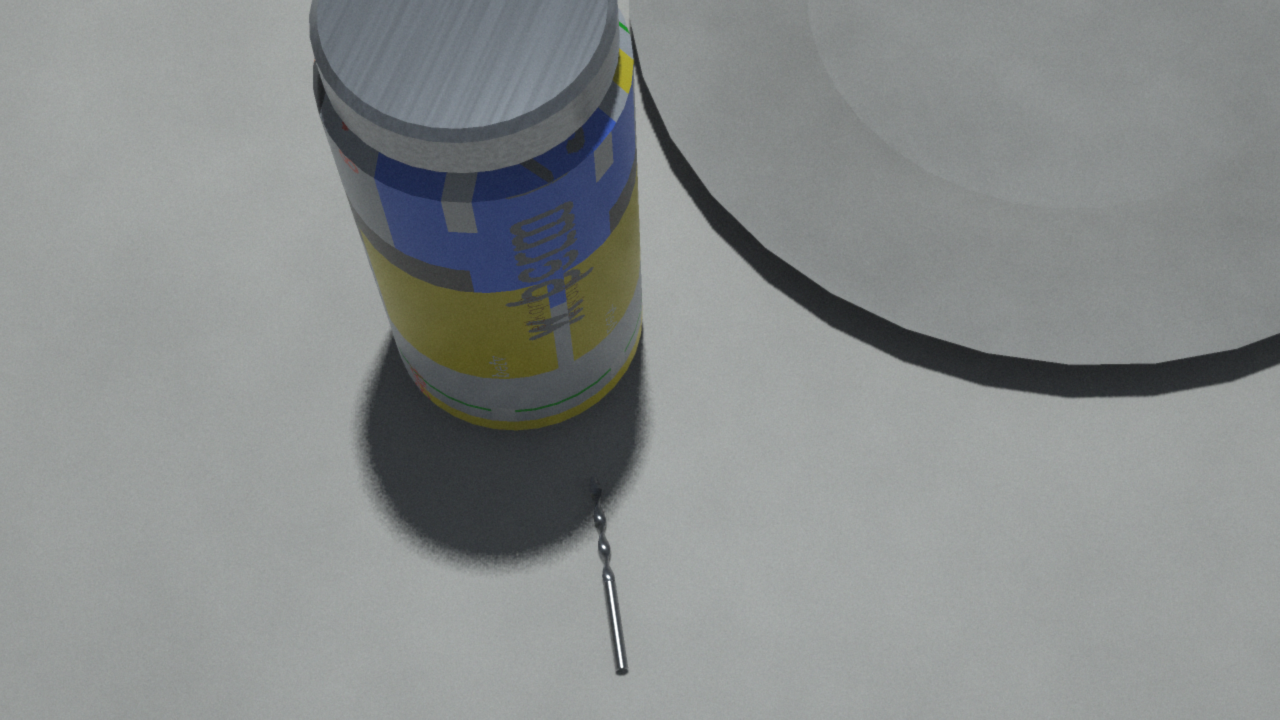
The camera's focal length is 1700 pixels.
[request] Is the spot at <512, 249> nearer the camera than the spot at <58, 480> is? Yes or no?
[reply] yes
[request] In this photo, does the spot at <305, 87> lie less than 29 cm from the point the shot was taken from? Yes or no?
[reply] no
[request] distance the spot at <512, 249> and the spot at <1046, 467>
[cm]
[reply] 16.9 cm
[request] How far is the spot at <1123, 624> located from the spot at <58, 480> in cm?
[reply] 28.1 cm
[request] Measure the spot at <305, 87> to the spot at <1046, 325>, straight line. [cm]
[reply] 22.6 cm
